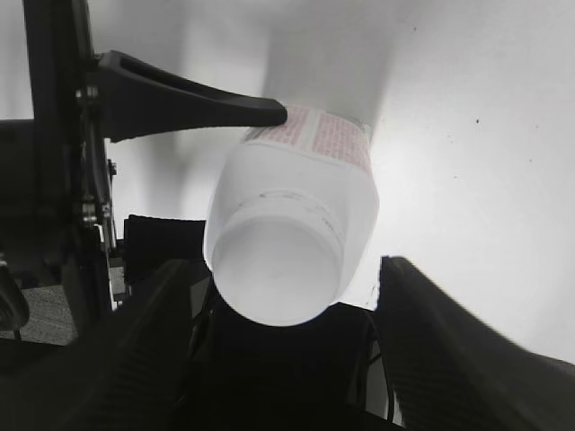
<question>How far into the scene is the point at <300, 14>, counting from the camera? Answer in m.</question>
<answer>0.208 metres.</answer>
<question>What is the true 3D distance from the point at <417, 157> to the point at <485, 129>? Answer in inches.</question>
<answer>1.3 inches.</answer>
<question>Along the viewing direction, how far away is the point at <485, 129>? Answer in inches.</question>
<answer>8.5 inches.</answer>
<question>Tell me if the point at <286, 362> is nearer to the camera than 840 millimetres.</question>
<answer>Yes.</answer>
